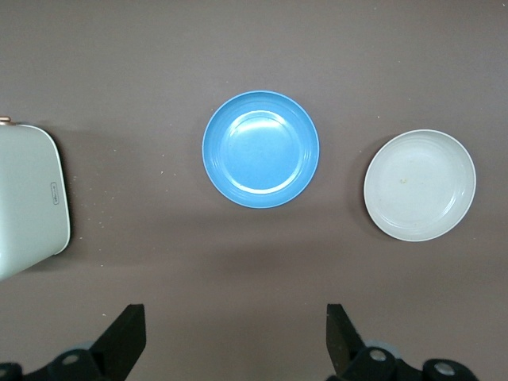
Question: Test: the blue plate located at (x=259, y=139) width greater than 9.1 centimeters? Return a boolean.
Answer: true

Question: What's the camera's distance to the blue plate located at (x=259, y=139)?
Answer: 53.8 centimeters

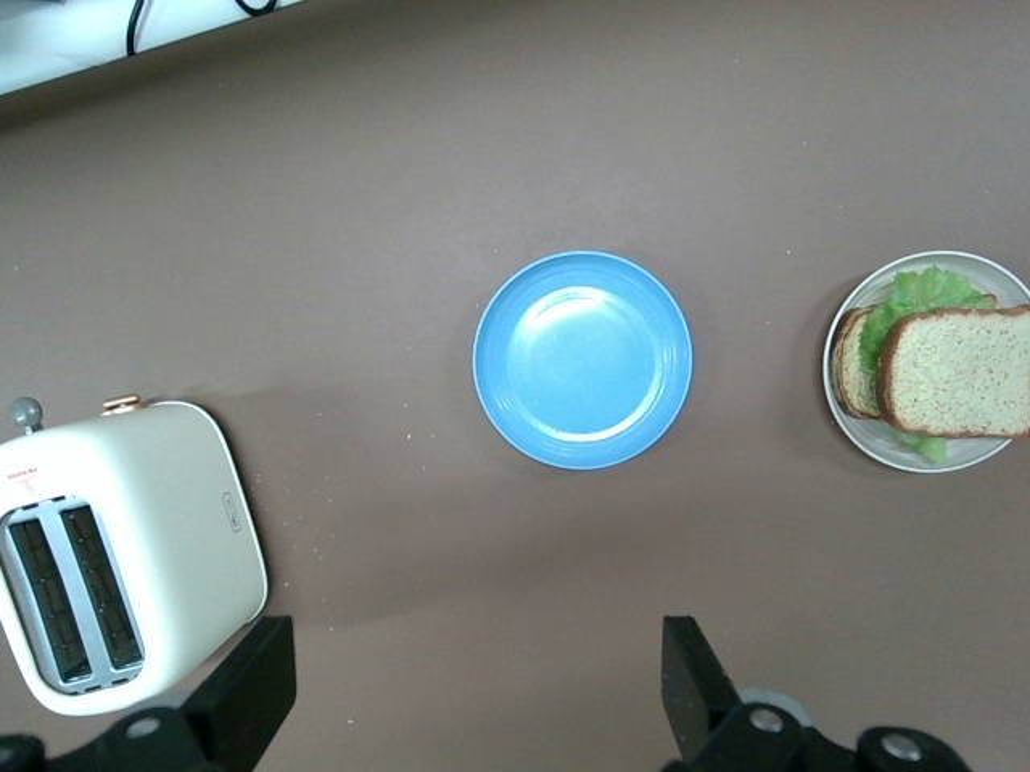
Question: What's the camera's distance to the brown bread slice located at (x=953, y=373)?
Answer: 52.7 centimeters

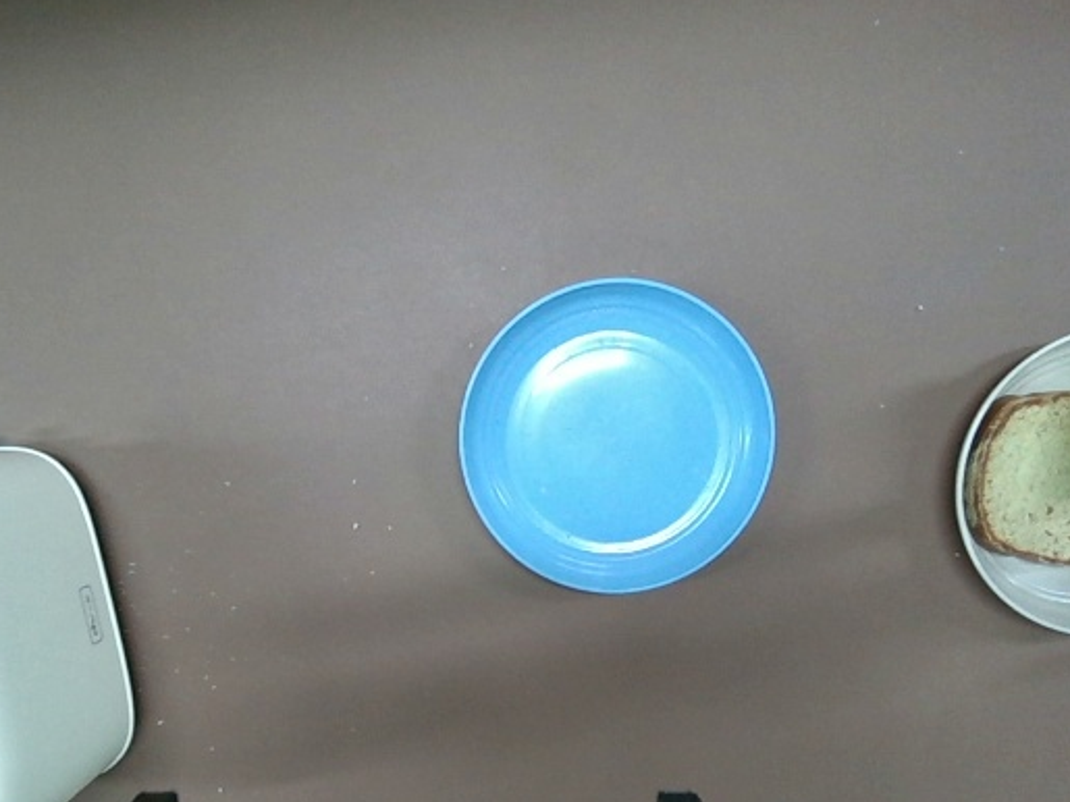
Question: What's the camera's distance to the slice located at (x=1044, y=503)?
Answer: 50.7 centimeters

